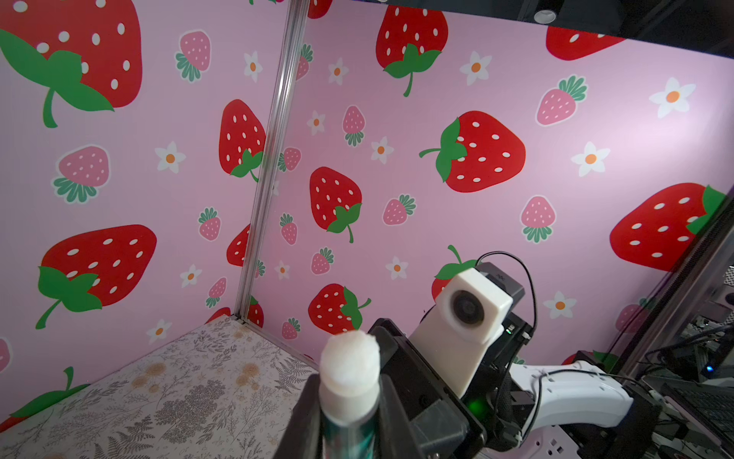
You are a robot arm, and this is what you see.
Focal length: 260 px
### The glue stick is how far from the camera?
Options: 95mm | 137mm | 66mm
66mm

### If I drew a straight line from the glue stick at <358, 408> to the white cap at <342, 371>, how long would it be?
10mm

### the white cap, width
15mm

